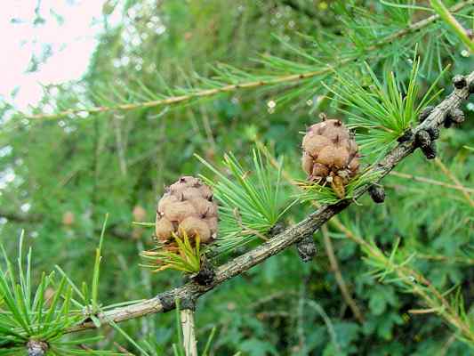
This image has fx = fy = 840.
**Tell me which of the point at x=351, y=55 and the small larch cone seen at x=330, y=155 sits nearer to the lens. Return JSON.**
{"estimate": "small larch cone seen at x=330, y=155"}

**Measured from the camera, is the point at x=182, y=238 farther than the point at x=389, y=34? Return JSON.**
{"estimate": false}

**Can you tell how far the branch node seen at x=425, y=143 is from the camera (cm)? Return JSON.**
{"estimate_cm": 30.3}

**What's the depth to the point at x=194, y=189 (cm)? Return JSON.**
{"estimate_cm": 29.5}

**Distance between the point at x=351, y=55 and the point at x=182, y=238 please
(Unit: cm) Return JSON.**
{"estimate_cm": 16.2}

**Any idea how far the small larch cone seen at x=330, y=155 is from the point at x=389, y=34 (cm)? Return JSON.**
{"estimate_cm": 13.7}

